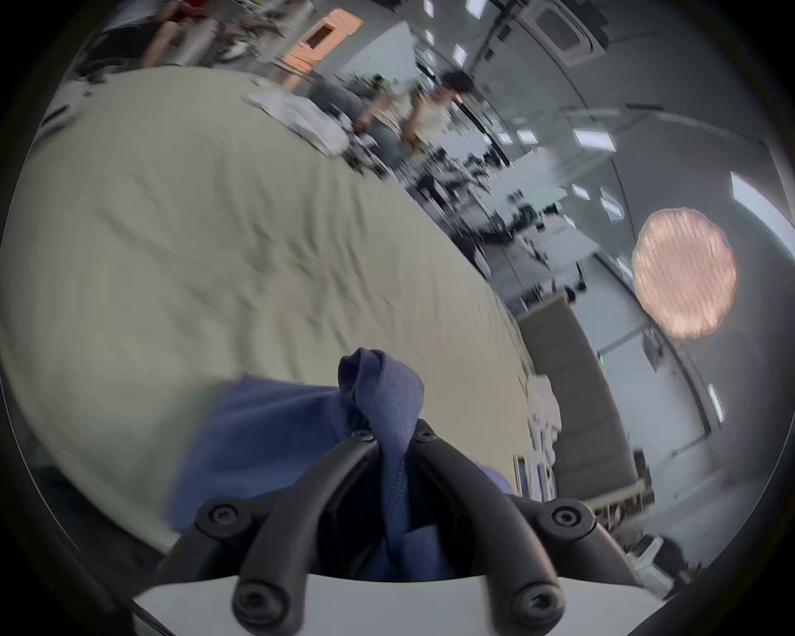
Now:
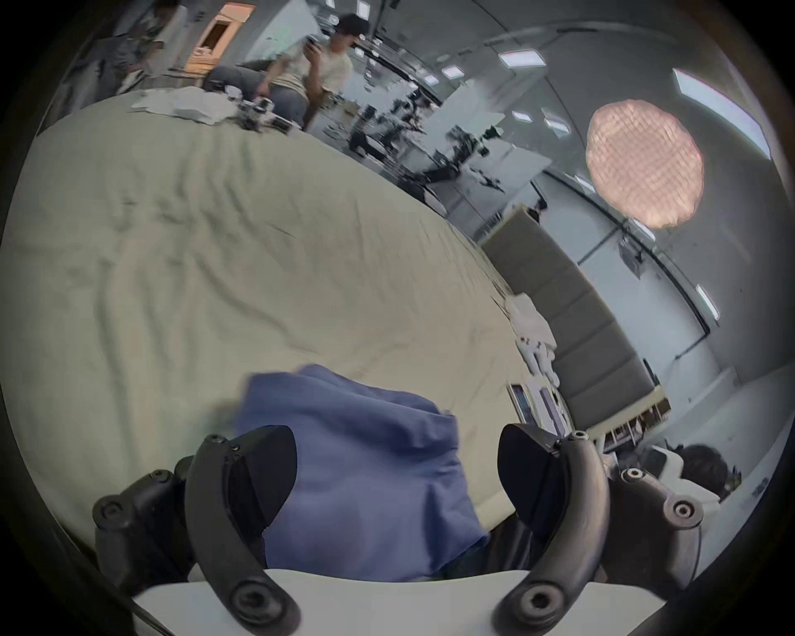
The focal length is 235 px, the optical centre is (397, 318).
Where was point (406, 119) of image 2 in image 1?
[475, 174]
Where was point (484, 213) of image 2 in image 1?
[525, 283]
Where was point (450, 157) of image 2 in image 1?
[507, 222]
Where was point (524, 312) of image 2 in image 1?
[541, 393]
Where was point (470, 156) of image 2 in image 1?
[526, 227]
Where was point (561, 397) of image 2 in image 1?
[553, 474]
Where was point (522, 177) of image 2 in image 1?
[569, 257]
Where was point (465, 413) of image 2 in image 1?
hidden
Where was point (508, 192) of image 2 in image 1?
[553, 269]
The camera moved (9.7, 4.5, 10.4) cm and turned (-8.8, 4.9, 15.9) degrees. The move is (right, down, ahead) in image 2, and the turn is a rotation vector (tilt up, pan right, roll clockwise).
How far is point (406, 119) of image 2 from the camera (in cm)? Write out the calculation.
Match in image 1: (475, 174)
Lens distortion: too large to triangulate
Depth ≈ 302.5 cm
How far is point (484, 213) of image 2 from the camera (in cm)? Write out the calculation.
Match in image 1: (525, 283)
Lens distortion: too large to triangulate
Depth ≈ 281.3 cm
